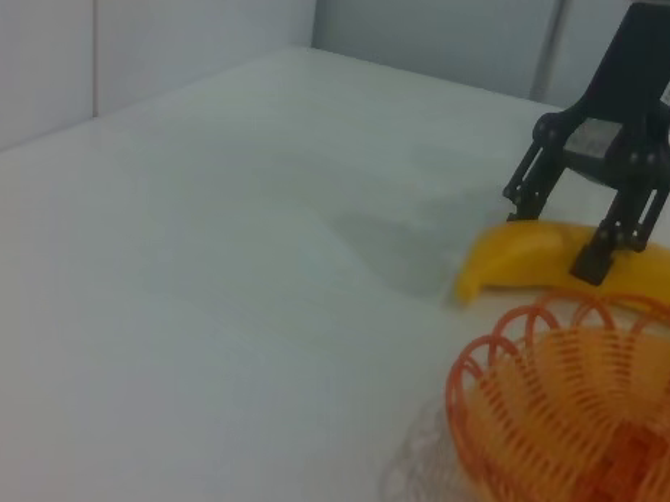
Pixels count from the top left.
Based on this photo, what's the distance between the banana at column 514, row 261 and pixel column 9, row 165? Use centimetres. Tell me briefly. The distance is about 35 centimeters.
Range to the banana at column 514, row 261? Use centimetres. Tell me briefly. I'd estimate 53 centimeters.
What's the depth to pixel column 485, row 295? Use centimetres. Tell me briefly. It's roughly 53 centimeters from the lens.
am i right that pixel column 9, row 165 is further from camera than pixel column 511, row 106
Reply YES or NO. NO
